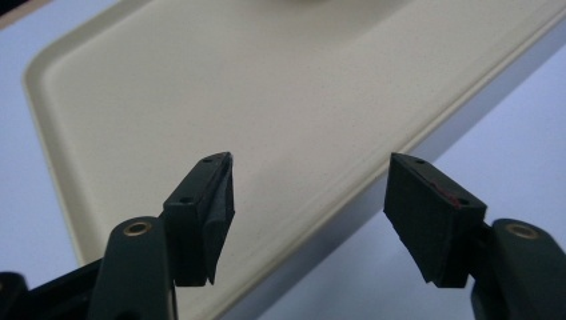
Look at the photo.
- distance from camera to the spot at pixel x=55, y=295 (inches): 2.5
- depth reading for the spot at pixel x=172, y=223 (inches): 2.8
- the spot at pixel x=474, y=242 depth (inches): 2.8
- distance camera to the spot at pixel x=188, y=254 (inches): 2.9
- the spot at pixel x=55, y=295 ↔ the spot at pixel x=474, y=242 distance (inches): 3.9
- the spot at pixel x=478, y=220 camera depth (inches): 2.8
